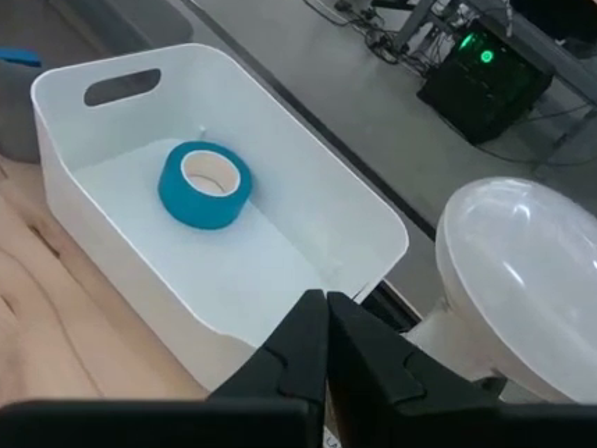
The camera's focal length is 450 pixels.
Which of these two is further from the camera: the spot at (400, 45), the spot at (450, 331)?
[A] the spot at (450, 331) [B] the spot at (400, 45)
B
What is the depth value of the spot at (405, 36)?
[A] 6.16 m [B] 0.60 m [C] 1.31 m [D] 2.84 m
D
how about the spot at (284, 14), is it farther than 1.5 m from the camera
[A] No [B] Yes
B
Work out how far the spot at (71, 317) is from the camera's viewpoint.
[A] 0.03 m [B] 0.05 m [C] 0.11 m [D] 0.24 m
D
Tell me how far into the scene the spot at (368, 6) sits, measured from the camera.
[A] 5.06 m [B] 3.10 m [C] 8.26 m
B
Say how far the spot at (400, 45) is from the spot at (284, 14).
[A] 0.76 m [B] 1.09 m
A
